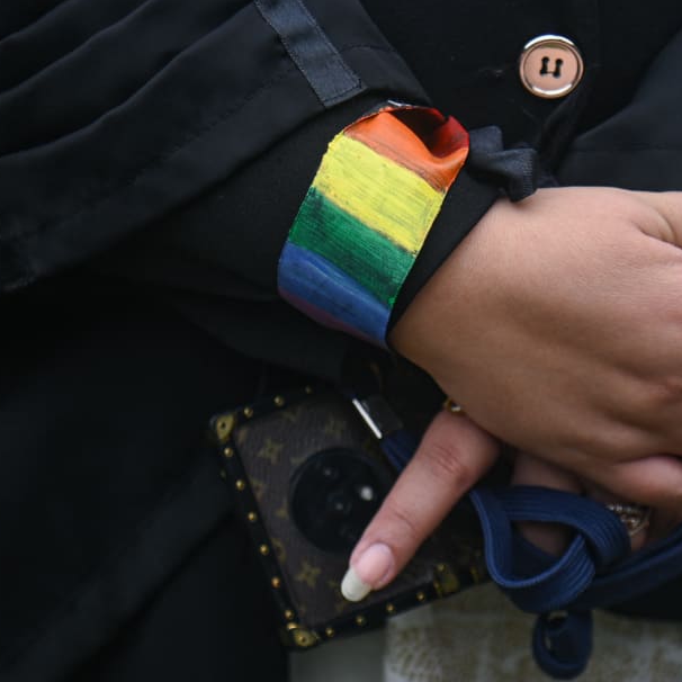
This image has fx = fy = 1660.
**Question:** How broad is the rainbow wristband?
**Answer:** Approximately 4.5cm.

**Question:** What depth would a depth sensor at the camera report for the rainbow wristband?
**Answer:** Approximately 59.3cm.

**Question:** Roughly how long would you say the rainbow wristband is?
**Answer:** Approximately 8.5cm.

